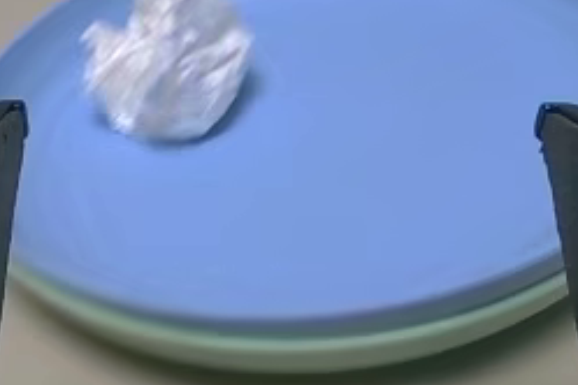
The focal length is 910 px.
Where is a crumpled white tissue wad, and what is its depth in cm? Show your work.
Pixel: (165, 47)
Endpoints: (127, 18), (224, 115)
Span in the image = sqrt((224 - 127)**2 + (115 - 18)**2) = 137 px
Actual span ~ 4.2 cm
Depth = focal length * actual span / span in the image = 910 * 4.2 / 137 = 27.9 cm
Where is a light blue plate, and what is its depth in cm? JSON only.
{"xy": [402, 114], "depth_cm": 26.2}
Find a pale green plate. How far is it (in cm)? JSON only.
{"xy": [289, 349], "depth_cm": 17.7}
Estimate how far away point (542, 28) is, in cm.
27.0
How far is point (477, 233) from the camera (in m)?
0.213
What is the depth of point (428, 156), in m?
0.244
